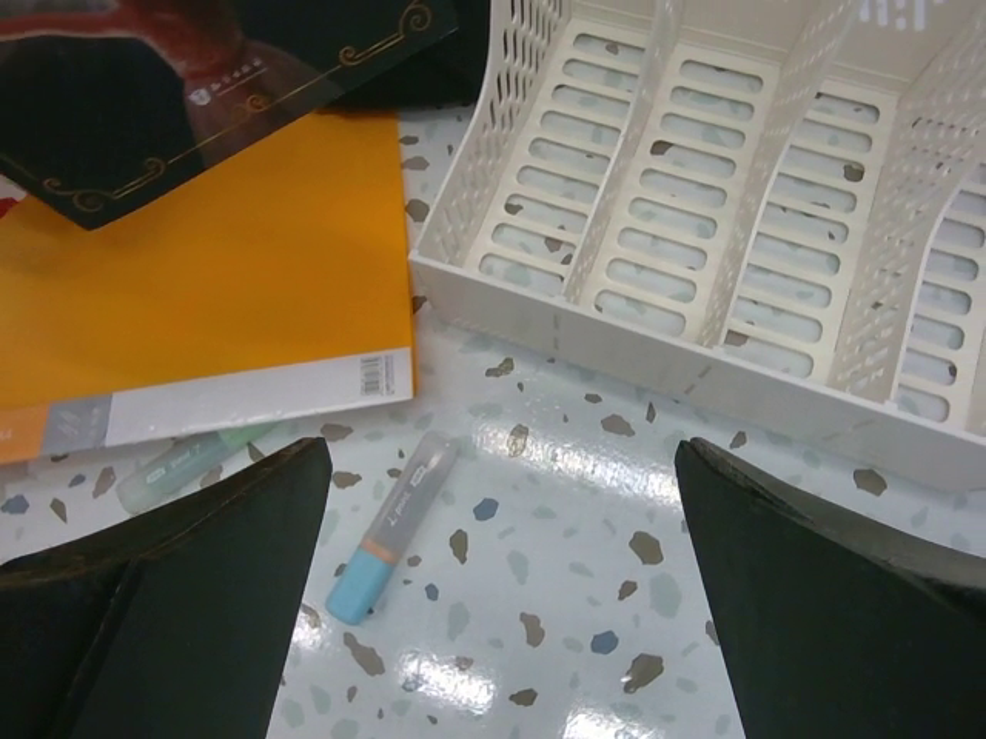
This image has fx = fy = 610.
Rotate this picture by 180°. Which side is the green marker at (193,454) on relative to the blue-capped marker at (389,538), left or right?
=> Right.
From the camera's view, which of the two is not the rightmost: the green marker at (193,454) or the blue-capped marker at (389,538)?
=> The green marker.
